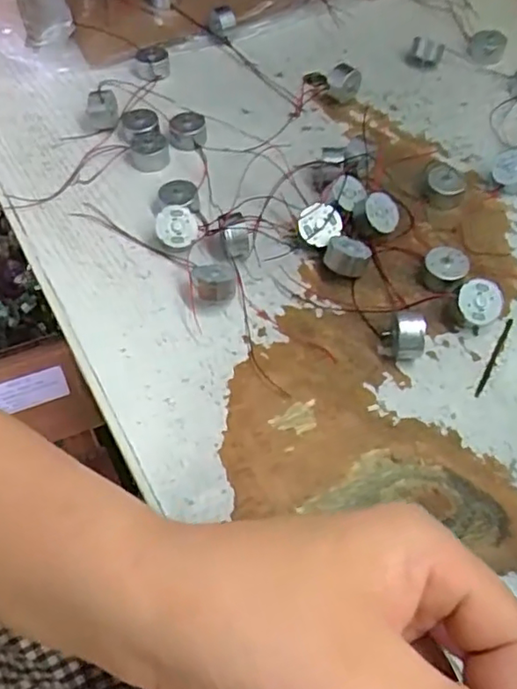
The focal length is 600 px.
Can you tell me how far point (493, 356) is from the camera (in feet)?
1.01

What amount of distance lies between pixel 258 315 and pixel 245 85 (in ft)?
0.69

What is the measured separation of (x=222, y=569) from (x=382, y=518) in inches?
1.87

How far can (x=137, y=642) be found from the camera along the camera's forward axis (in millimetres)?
163

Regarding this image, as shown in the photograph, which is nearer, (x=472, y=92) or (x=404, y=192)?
(x=404, y=192)

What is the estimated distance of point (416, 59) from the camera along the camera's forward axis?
0.44 meters

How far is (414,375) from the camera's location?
0.30 meters

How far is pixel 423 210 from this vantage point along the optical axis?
0.36 m

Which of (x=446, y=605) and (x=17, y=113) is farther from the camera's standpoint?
(x=17, y=113)

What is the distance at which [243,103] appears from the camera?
0.43 meters

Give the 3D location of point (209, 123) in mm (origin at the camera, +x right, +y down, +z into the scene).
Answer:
(-33, -150, 407)

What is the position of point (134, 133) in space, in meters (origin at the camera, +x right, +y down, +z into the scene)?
(-0.080, -0.137, 0.388)

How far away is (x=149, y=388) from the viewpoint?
0.30m

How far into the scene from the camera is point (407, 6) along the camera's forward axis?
0.49 metres

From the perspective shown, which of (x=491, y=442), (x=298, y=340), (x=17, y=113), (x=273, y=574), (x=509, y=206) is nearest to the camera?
(x=273, y=574)

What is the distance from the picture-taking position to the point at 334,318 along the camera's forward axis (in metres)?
0.32

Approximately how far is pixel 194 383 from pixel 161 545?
131mm

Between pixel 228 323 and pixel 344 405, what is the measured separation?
7.5 centimetres

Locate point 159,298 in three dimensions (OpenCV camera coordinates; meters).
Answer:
(-0.054, -0.025, 0.329)

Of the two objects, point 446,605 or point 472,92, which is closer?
point 446,605

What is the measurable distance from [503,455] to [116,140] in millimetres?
304

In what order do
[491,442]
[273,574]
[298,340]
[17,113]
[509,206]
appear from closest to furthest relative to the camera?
1. [273,574]
2. [491,442]
3. [298,340]
4. [509,206]
5. [17,113]

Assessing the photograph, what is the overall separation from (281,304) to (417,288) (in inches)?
2.92
